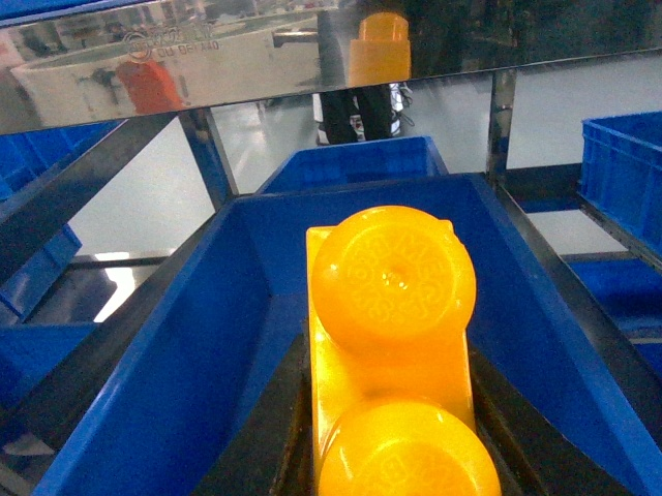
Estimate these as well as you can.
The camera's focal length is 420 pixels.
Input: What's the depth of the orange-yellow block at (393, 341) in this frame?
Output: ~7 centimeters.
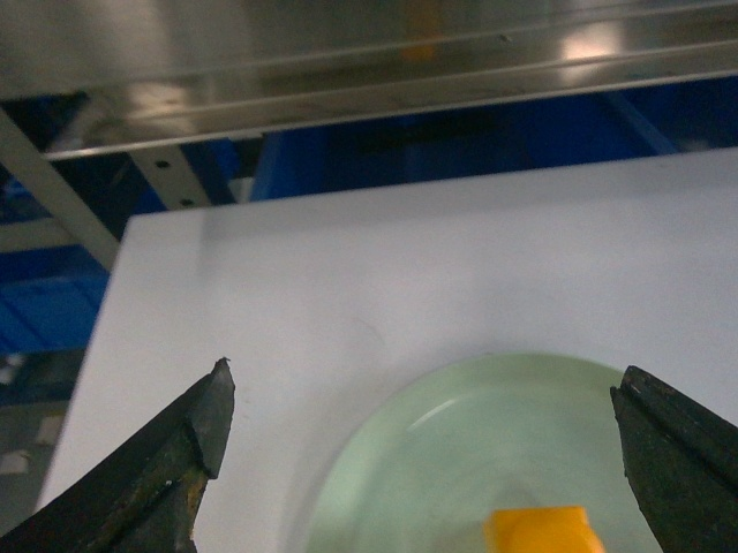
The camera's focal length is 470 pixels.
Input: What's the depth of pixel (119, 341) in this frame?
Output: ~26 centimeters.
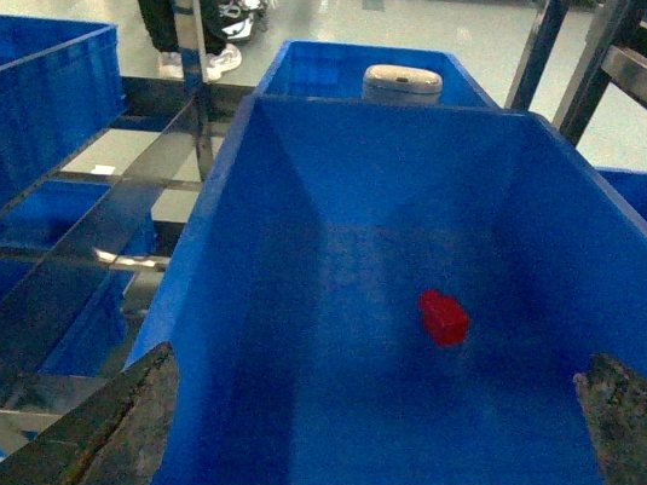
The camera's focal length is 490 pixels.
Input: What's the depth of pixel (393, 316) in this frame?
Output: ~53 centimeters.
